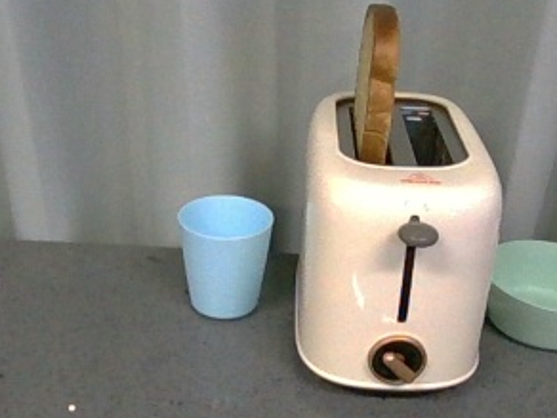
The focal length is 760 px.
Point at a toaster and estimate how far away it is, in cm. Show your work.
Pixel: (401, 237)
Opposite edges: (304, 234), (494, 249)
Apparent size = √((494 - 304)² + (249 - 234)²) = 191 px
Real size ≈ 12.7 cm
Distance = focal length × real size / apparent size = 760 × 12.7 / 191 = 50.5 cm
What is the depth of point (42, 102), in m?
0.678
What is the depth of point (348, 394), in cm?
56.9
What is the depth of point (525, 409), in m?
0.560
